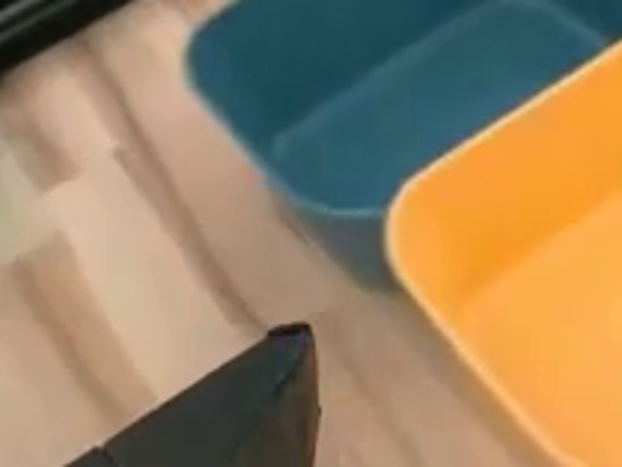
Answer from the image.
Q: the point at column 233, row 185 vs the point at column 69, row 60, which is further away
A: The point at column 69, row 60 is the more distant one.
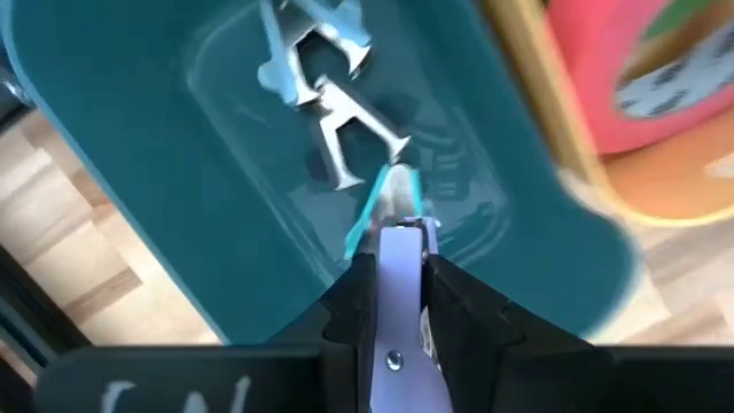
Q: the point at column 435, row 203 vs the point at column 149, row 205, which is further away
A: The point at column 435, row 203 is the more distant one.
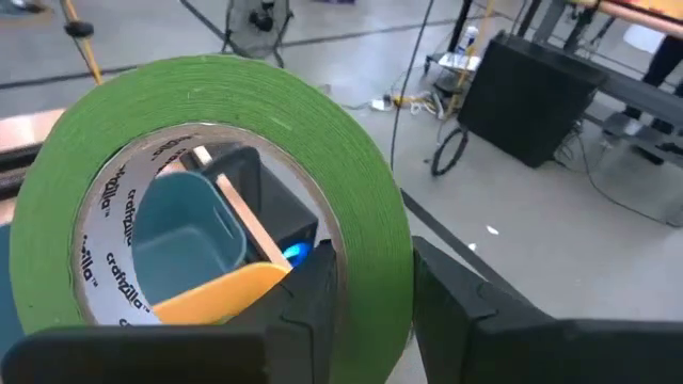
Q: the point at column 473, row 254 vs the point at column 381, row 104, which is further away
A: The point at column 381, row 104 is the more distant one.
